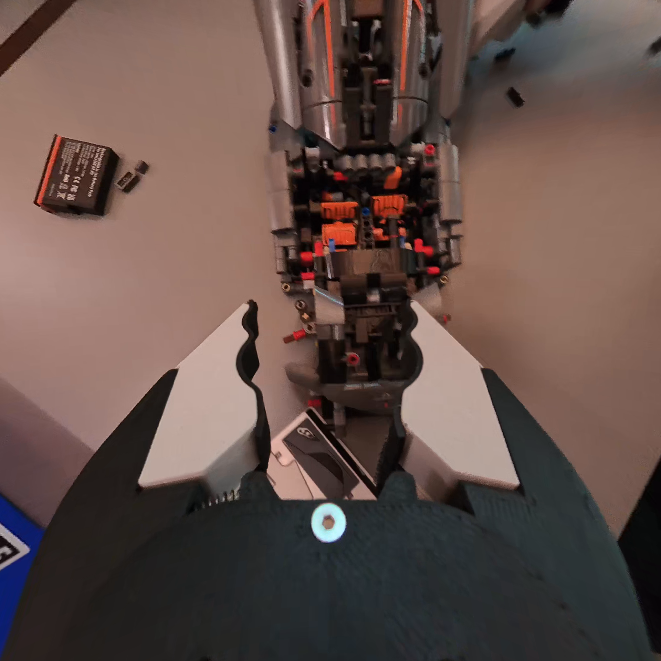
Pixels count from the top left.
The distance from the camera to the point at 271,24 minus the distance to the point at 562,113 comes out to -0.086 m.
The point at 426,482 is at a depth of 0.067 m.
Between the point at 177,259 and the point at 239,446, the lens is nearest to the point at 239,446.
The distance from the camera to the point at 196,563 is 0.044 m.
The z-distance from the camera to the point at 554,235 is 0.216 m.
